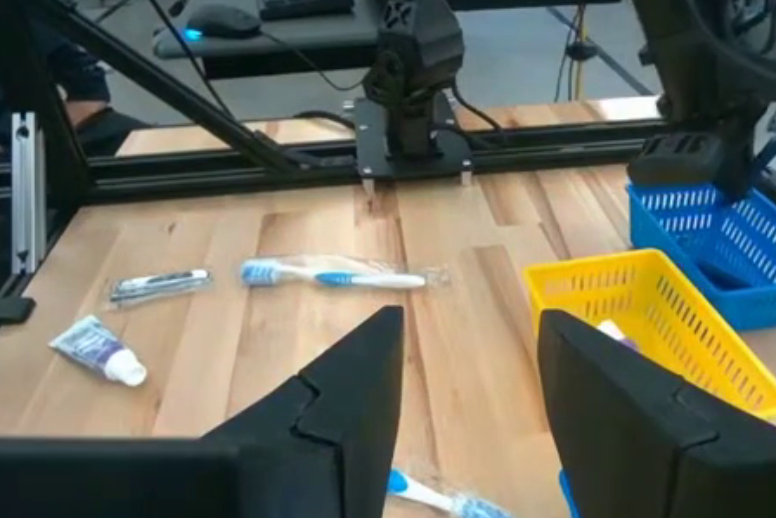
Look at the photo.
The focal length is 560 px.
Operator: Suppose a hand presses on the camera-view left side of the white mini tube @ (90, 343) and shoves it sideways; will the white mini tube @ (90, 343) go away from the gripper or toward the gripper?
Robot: toward the gripper
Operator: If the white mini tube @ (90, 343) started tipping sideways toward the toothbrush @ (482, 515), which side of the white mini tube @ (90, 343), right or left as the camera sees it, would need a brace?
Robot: right
